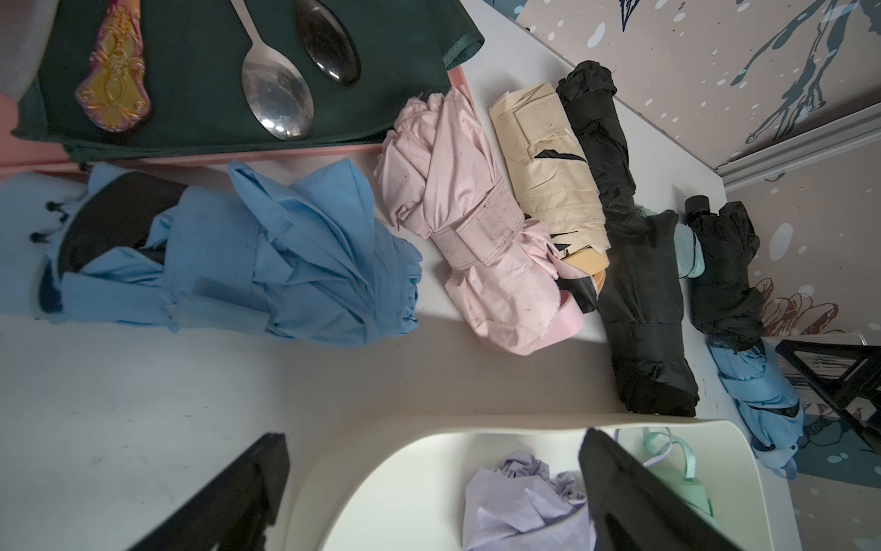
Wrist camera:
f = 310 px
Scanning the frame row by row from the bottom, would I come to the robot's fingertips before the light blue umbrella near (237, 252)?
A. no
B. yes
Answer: B. yes
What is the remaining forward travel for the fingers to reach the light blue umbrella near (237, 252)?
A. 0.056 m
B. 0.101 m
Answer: A. 0.056 m
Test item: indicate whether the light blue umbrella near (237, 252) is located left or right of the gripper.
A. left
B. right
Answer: A. left
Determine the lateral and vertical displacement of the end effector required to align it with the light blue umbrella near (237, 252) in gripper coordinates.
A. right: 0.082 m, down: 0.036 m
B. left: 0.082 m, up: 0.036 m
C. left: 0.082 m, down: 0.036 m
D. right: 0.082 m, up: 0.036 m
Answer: B. left: 0.082 m, up: 0.036 m
